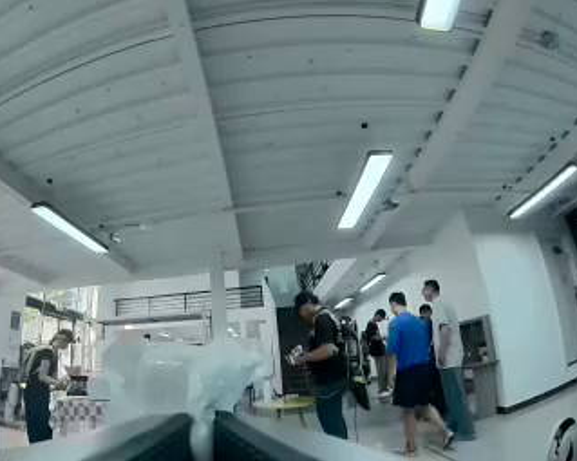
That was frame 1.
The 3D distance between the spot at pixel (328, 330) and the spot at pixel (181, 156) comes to 195 cm.
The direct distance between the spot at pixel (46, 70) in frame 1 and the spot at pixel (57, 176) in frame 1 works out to 116 cm.
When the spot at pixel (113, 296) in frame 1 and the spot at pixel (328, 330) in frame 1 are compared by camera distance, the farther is the spot at pixel (113, 296) in frame 1.
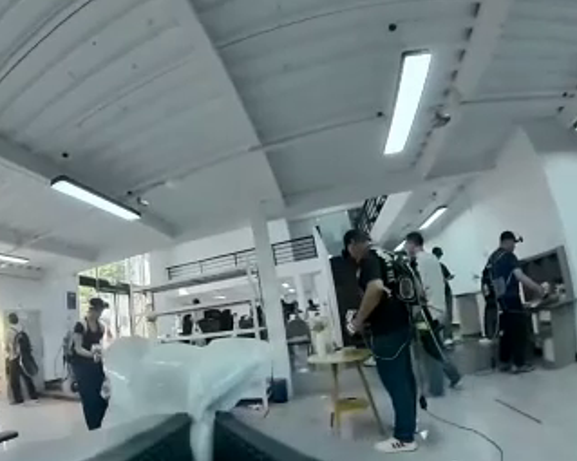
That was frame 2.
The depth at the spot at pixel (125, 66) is 160 cm.
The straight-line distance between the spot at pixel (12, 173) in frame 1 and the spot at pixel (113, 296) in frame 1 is 279 cm.
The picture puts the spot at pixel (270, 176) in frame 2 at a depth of 321 cm.
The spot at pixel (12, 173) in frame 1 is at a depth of 170 cm.
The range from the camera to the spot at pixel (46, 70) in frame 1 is 125 cm.
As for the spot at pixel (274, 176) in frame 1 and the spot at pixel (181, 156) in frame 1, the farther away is the spot at pixel (274, 176) in frame 1.
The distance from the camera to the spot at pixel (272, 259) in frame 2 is 395 cm.
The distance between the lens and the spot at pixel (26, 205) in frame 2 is 243 cm.
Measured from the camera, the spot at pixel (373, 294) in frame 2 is 182 cm away.
